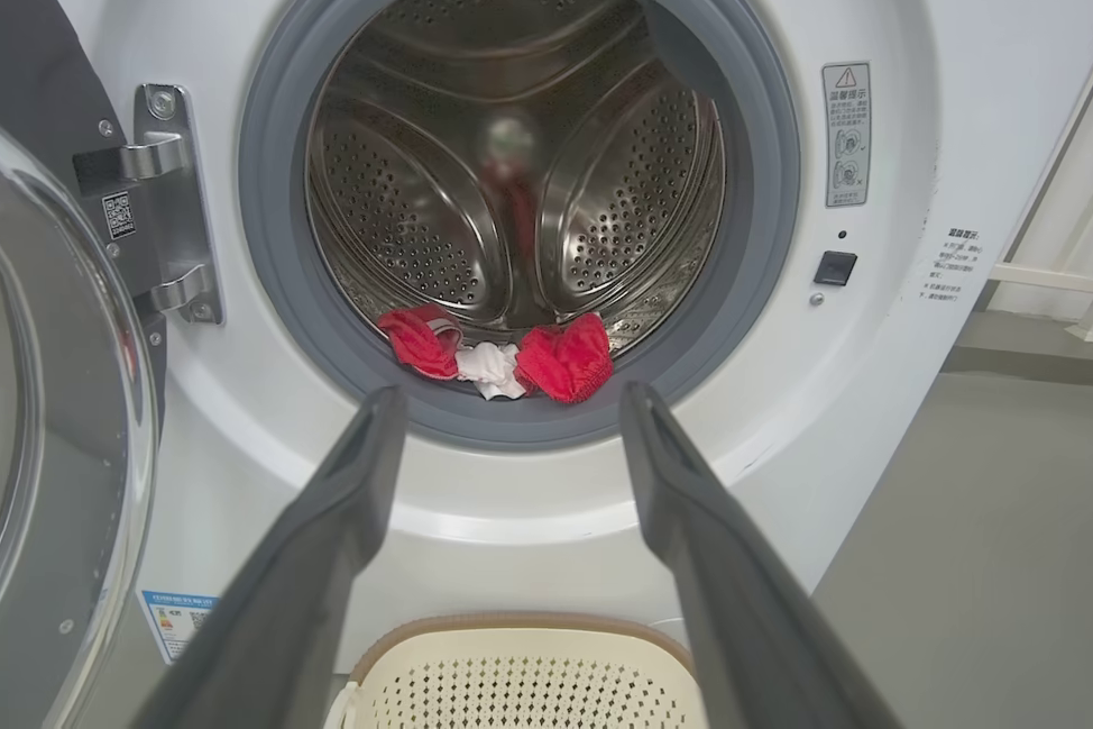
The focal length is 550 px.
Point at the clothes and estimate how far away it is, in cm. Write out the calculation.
Position in the image: (567, 357)
Edge pixels: (517, 376), (609, 350)
Span in pixels = sqrt((609 - 517)^2 + (376 - 350)^2) = 96 px
Physical span ≈ 7.7 cm
Depth = focal length * physical span / span in pixels = 550 * 7.7 / 96 = 44.1 cm
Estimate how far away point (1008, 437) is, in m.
1.11
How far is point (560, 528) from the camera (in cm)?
45.0
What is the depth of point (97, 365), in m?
0.20
